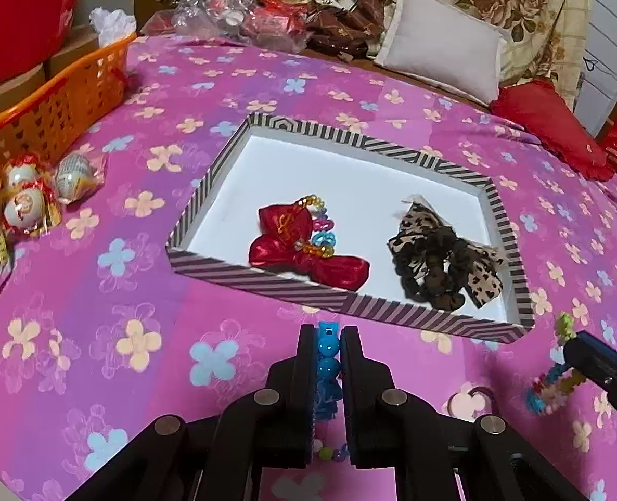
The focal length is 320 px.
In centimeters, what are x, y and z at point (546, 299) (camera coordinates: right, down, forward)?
(28.8, 5.7, 30.8)

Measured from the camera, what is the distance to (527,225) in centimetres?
39.4

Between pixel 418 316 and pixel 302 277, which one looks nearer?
pixel 418 316

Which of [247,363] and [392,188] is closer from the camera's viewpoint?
[247,363]

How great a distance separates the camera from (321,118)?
46.3cm

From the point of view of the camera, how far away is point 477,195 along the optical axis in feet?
1.30

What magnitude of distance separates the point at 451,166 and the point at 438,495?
400mm

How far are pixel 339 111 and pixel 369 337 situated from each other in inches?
15.12

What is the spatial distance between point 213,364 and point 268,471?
0.09m

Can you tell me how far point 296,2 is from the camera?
0.78 metres

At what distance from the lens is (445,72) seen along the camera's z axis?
0.78m

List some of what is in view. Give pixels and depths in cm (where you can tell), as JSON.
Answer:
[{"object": "leopard scrunchie", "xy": [445, 258], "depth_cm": 29.1}, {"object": "striped tray", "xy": [331, 292], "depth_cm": 23.5}, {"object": "orange basket", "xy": [45, 97]}, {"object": "blue bead bracelet", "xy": [326, 362]}]

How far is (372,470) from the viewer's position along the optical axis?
0.19m

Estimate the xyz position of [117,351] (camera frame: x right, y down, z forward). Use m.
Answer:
(-0.149, 0.076, 0.208)

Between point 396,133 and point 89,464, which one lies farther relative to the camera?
point 396,133

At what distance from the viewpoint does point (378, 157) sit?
38.9 centimetres

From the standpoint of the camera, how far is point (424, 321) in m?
0.25

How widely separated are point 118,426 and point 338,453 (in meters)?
0.16
